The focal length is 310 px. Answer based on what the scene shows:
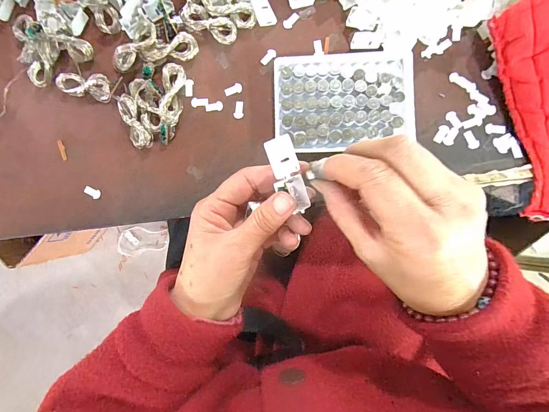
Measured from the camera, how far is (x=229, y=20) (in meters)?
0.309

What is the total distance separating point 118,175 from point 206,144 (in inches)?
3.85

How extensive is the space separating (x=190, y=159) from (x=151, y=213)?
68 mm

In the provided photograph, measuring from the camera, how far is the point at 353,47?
0.316 m

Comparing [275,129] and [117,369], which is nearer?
[117,369]

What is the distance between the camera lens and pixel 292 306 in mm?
363

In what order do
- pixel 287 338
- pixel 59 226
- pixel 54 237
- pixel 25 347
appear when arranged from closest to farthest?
pixel 59 226, pixel 287 338, pixel 54 237, pixel 25 347

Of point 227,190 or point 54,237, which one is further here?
point 54,237

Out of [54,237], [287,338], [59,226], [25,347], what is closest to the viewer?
[59,226]

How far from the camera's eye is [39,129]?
12.13 inches

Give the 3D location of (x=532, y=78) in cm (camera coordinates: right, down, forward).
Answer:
(22.0, -11.1, 29.9)

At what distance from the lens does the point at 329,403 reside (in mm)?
212

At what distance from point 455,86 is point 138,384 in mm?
375

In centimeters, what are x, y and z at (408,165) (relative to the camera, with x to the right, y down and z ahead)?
(6.7, -2.1, 17.0)

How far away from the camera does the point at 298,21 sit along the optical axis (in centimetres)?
32.1

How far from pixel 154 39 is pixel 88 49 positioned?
0.233 ft

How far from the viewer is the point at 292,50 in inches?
12.61

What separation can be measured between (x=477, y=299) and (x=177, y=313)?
0.599ft

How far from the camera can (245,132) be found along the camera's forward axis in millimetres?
316

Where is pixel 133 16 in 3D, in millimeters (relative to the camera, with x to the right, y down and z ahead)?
(-147, -196, 307)

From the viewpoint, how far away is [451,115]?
32.0cm

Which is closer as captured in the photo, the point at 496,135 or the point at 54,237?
the point at 496,135

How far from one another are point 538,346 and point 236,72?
30.8 cm
